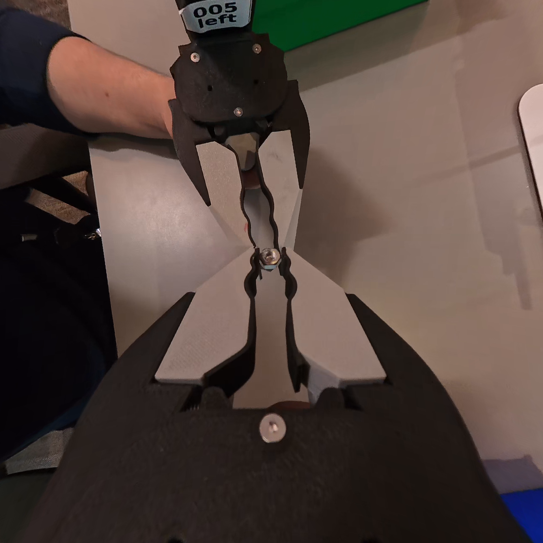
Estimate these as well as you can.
From where this photo was taken, how far away is the spot at pixel column 6, row 39?
[a] 323 millimeters
[b] 216 millimeters
[c] 485 millimeters
b
Please tell me whether the spot at pixel column 394, row 362 or the spot at pixel column 288, row 285 is farther from the camera.
[a] the spot at pixel column 394, row 362
[b] the spot at pixel column 288, row 285
b
Does the camera see the spot at pixel column 490, row 321 from a shorter distance than the spot at pixel column 323, row 378?
[a] Yes
[b] No
b
What is the distance between the camera and the spot at pixel column 299, row 64?
[a] 283 millimeters
[b] 555 millimeters
[c] 144 millimeters
[d] 1089 millimeters
a
Report the depth value at the spot at pixel column 56, row 187.
[a] 211 millimeters
[b] 440 millimeters
b
how far is it the spot at pixel column 323, row 378 to the spot at pixel column 56, row 187
[a] 602 millimeters
[b] 879 millimeters
[c] 1873 millimeters
[d] 1283 millimeters
a
